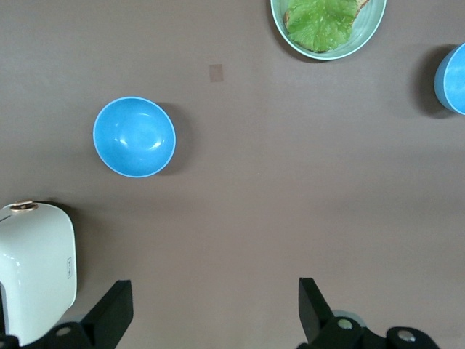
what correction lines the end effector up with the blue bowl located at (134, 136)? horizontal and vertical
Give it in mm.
174 to the left, 107 up
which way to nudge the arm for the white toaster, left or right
left
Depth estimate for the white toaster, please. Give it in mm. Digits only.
442
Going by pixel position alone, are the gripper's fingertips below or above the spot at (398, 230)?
below
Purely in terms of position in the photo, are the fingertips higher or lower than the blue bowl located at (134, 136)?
lower
